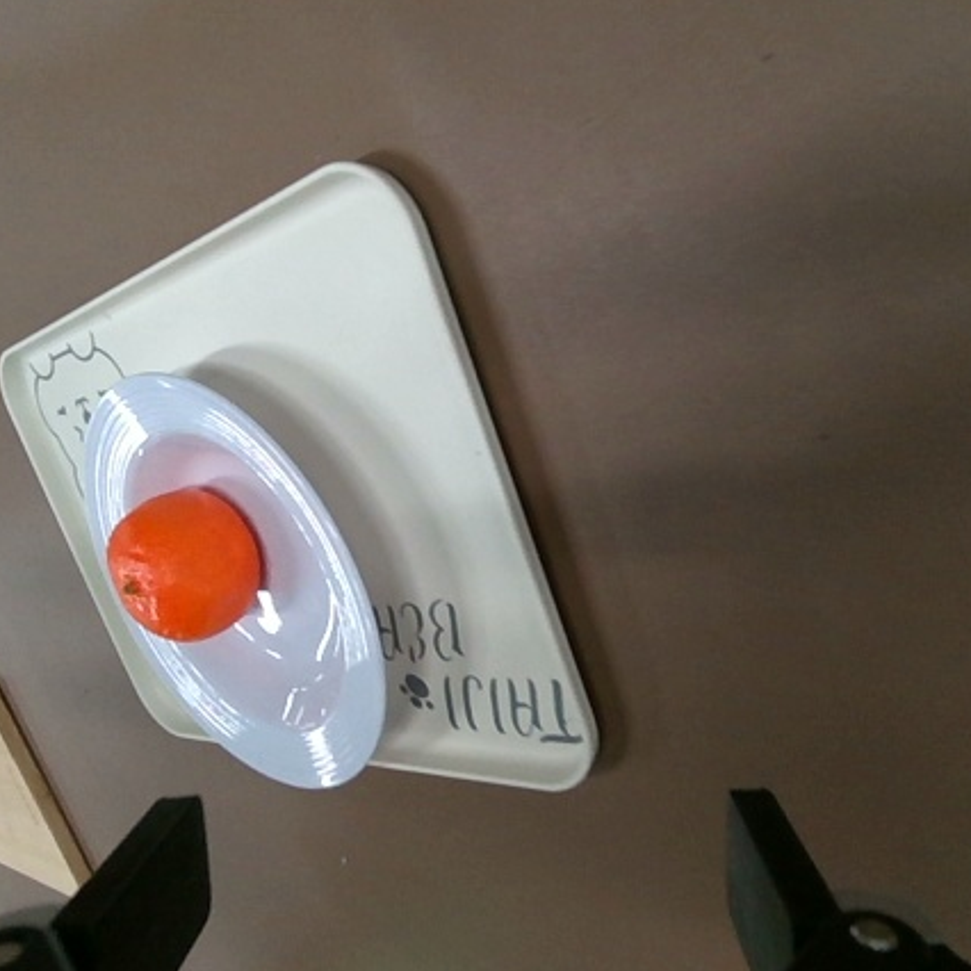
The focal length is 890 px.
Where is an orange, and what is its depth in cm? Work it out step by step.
Pixel: (185, 568)
Opposite edges: (159, 498), (213, 634)
Apparent size = √((213 - 159)² + (634 - 498)²) = 146 px
Actual size ≈ 7.1 cm
Depth = focal length × actual size / apparent size = 890 × 7.1 / 146 = 43.3 cm
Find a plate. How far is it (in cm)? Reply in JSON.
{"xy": [286, 689], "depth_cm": 49.1}
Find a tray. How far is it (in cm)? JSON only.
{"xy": [306, 308], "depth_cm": 36.8}
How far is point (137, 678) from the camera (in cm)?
57.9
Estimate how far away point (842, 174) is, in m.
0.231
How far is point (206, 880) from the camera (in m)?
0.150
